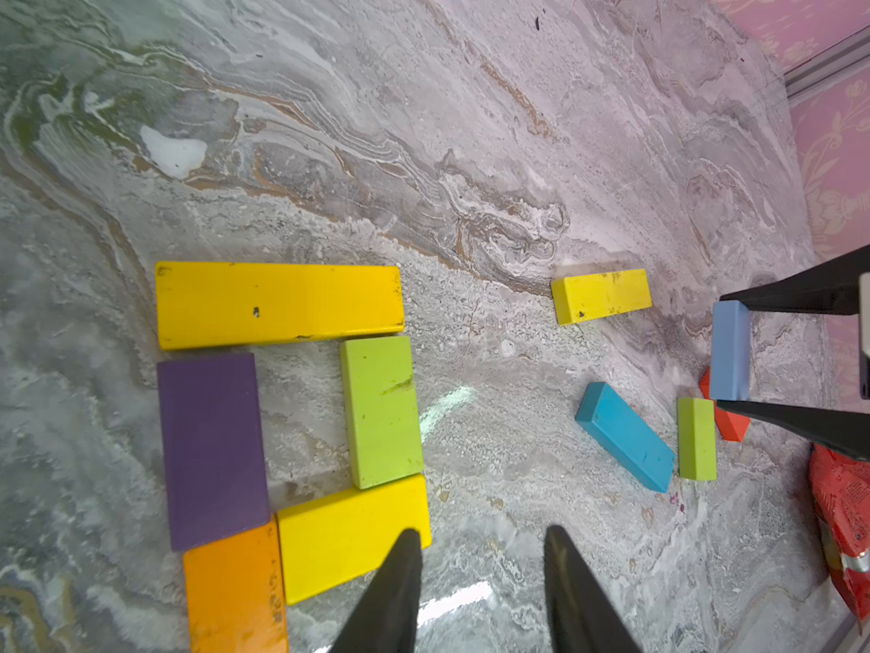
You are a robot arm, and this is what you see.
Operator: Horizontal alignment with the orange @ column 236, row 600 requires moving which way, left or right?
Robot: left
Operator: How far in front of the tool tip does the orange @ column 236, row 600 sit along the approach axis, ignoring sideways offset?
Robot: 16 millimetres
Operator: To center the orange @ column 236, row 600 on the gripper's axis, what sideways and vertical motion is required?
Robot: 87 millimetres left, then 51 millimetres down
